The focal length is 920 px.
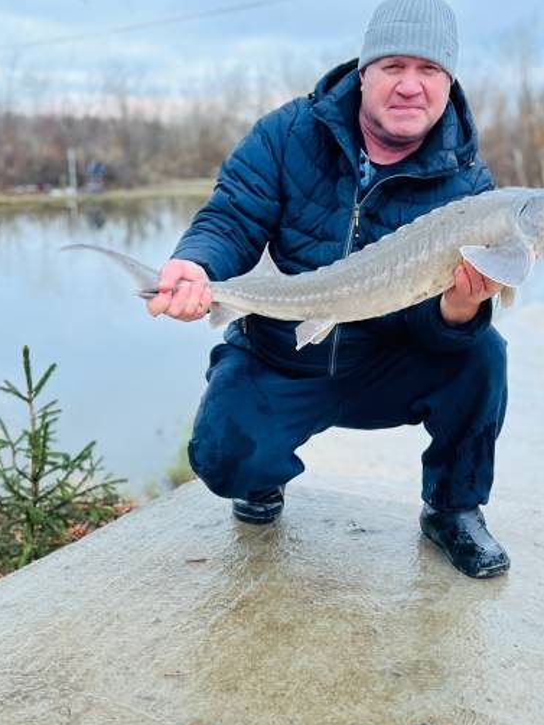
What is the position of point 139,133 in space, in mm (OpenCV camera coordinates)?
(-7281, -12501, 51780)

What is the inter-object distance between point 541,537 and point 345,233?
125 centimetres

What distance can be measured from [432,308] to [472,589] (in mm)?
829

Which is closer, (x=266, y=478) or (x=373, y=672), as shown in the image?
(x=373, y=672)

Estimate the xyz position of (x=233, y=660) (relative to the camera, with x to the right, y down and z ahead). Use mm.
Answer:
(-97, 742, 2240)

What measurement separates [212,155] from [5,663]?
50781 millimetres

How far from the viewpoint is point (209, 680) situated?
216 centimetres

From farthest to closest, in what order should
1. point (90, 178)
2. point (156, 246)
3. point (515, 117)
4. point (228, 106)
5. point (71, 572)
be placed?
1. point (228, 106)
2. point (90, 178)
3. point (515, 117)
4. point (156, 246)
5. point (71, 572)

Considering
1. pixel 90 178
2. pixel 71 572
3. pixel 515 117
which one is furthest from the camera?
pixel 90 178

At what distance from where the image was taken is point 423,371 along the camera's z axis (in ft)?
9.35

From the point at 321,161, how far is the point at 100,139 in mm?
49088

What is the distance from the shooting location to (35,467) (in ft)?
11.0

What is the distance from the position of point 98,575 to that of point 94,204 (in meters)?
34.3

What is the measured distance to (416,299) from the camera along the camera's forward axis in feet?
8.06

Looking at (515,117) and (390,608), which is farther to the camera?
(515,117)

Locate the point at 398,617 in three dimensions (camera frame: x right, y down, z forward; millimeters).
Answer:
(348, 697, 2466)

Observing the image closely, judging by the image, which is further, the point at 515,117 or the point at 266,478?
the point at 515,117

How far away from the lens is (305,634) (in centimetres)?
237

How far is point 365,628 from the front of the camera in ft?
7.87

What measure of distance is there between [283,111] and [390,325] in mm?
744

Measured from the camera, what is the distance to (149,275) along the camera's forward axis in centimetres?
236

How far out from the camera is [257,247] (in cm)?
287

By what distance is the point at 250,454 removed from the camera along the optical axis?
272 centimetres
